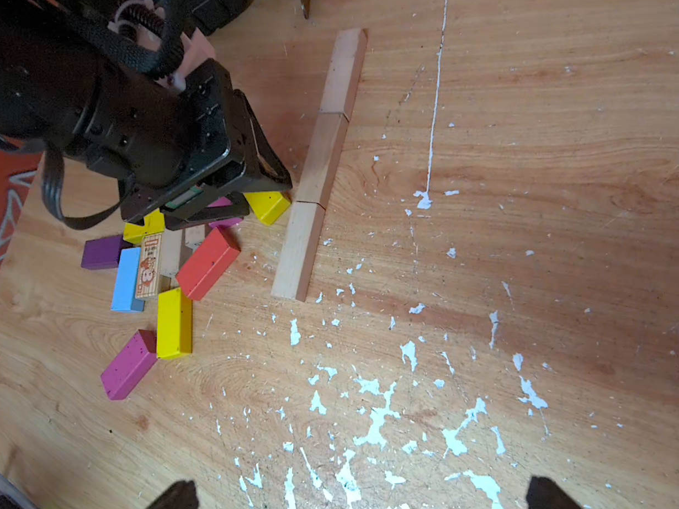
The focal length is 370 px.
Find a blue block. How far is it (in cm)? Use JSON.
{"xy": [126, 304], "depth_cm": 37.1}
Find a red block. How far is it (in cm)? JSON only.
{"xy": [217, 251], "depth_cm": 33.4}
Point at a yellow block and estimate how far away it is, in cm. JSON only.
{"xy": [173, 304], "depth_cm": 34.3}
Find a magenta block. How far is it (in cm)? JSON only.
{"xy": [137, 357], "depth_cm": 34.6}
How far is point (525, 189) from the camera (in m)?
0.255
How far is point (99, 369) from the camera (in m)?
0.383
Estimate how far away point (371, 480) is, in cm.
25.4
